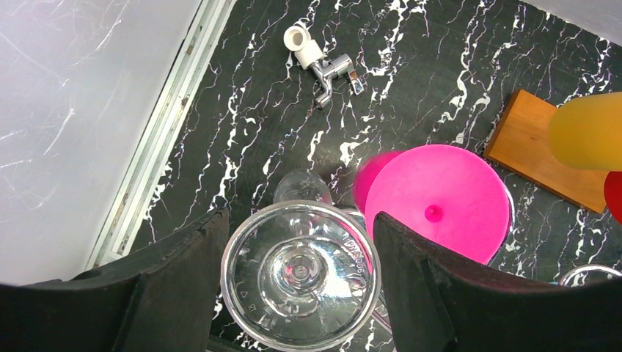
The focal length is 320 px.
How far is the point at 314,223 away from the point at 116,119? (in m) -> 0.43 m.
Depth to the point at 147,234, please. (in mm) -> 500 mm.
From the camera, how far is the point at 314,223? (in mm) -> 141 mm.
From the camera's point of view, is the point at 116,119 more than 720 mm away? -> No.
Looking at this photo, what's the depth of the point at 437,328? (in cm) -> 8 cm.
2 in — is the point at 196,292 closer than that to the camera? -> No.
